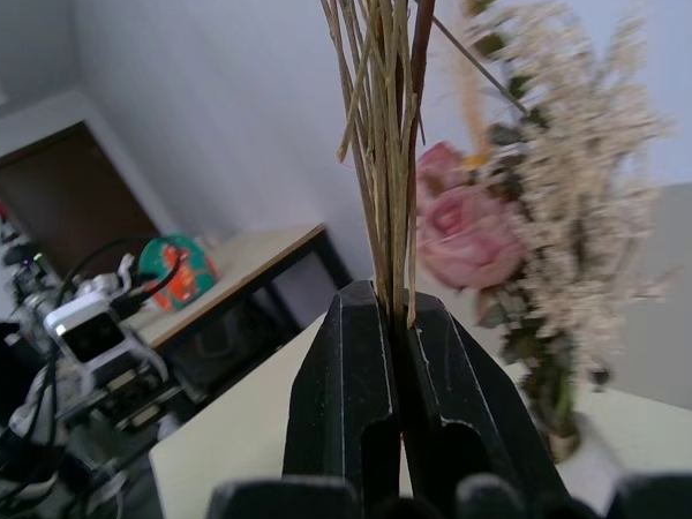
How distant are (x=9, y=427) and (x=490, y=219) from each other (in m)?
0.425

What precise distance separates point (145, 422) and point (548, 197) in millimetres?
328

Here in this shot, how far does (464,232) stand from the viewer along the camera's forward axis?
204 mm

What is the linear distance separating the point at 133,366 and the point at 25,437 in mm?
123

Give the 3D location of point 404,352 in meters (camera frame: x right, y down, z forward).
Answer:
(0.009, 0.015, 0.074)

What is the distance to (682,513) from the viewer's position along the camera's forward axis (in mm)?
46

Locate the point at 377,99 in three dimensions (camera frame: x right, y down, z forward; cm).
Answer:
(0.5, -2.6, 7.3)

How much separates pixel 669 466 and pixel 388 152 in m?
0.370

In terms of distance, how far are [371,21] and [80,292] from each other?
0.365m

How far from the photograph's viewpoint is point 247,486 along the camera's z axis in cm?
4.7

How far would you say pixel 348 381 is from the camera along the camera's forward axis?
6.4 centimetres

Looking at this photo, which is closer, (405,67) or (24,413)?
(405,67)

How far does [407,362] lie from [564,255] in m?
0.142

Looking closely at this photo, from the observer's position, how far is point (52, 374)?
349mm

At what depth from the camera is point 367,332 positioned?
2.85 inches

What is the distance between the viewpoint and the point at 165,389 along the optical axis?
36.1cm

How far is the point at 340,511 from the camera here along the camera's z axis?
0.153 feet

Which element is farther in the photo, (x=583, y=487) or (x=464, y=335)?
(x=583, y=487)

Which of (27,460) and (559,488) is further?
(27,460)

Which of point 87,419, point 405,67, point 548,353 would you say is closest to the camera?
point 405,67

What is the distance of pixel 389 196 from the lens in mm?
76

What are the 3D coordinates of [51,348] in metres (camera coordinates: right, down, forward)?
(-0.227, 0.069, 0.348)

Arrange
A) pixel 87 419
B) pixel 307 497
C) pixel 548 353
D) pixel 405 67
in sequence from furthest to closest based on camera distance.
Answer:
pixel 87 419 → pixel 548 353 → pixel 405 67 → pixel 307 497
